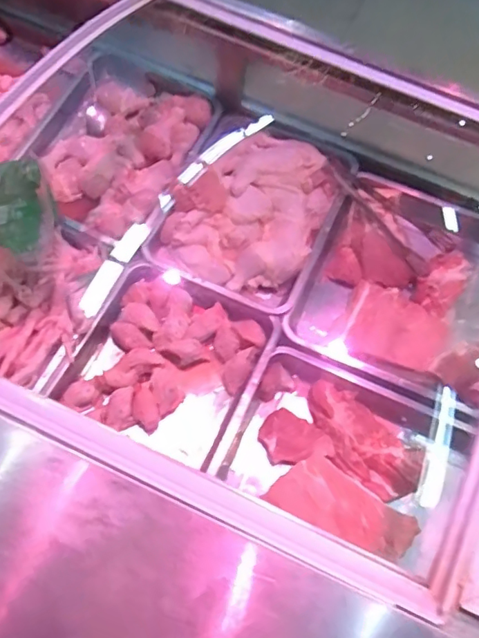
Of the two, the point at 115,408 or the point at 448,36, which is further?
the point at 448,36

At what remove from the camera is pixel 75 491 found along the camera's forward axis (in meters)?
0.52

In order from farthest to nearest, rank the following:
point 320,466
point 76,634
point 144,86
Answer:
point 144,86 → point 320,466 → point 76,634

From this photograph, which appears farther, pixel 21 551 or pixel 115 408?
pixel 115 408

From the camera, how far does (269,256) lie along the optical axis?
2.990 feet

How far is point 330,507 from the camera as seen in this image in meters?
0.74

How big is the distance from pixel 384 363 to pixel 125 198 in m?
0.56

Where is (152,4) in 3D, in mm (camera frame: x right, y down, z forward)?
(-148, -535, 901)

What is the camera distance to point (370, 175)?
39.10 inches

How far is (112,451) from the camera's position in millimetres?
545

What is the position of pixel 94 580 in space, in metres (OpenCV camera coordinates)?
(-0.138, 0.249, 0.487)

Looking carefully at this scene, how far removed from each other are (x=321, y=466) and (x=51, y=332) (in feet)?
1.54

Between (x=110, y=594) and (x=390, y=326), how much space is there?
58.7 cm

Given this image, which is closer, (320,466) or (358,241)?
(320,466)

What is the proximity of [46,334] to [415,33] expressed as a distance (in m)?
1.91

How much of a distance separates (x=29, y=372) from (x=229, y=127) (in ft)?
2.00

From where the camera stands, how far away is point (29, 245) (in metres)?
0.76

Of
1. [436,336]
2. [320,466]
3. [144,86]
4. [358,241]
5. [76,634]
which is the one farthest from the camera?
[144,86]

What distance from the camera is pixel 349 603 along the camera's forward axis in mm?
494

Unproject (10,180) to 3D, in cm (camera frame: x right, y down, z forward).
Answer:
(-36.7, -22.2, 83.8)

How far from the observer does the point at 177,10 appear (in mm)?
923

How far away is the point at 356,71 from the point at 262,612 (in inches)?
32.82

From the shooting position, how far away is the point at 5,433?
54.2 centimetres
